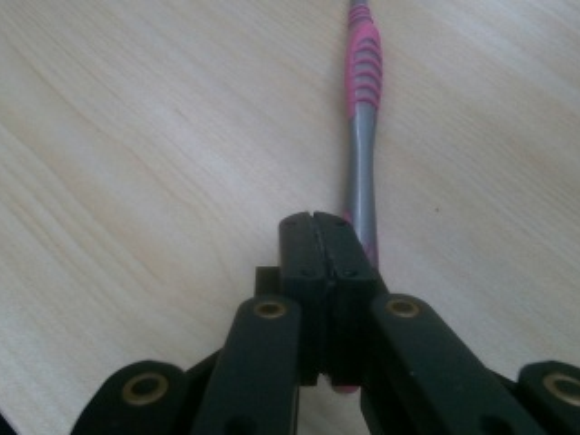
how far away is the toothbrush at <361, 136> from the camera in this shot Around 13.2 cm.
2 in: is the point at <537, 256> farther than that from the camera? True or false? True.
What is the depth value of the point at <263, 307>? About 7.0 cm.
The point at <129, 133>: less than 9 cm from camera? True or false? False.
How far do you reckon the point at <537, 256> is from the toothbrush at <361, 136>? Straight line: 6.7 cm.
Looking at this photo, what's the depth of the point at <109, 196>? It's roughly 12.5 cm from the lens.
